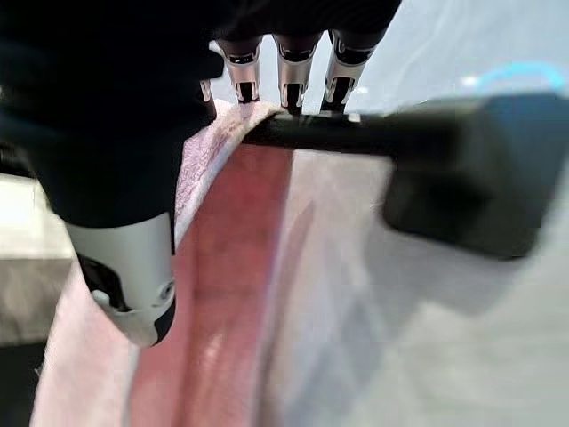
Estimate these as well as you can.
**Question:** How far is the point at (481, 410) from where the picture was taken?
**Answer:** roughly 10.6 centimetres

**Question:** Estimate the camera's range to the point at (401, 73).
**Answer:** roughly 26.1 centimetres

**Question:** What's the length of the vector from the point at (357, 72) to the point at (481, 410)?
**Answer:** roughly 14.7 centimetres

